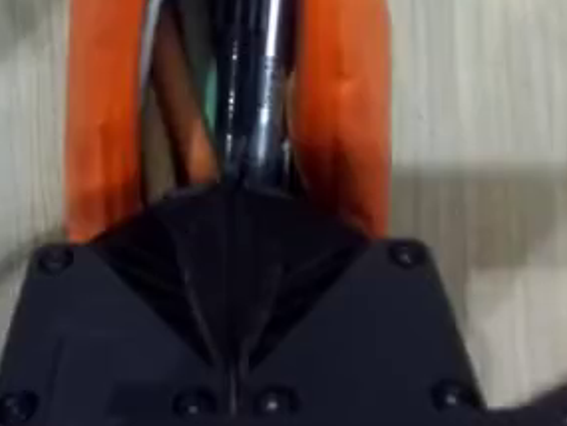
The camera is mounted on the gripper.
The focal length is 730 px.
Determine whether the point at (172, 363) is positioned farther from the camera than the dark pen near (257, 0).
No
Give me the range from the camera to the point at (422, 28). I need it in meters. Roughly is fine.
0.25 m
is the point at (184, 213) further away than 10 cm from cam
Yes
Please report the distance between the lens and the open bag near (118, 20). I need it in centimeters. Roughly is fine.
18 cm
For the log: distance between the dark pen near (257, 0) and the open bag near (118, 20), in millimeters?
39 mm
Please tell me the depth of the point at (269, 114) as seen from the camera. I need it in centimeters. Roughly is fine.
20 cm
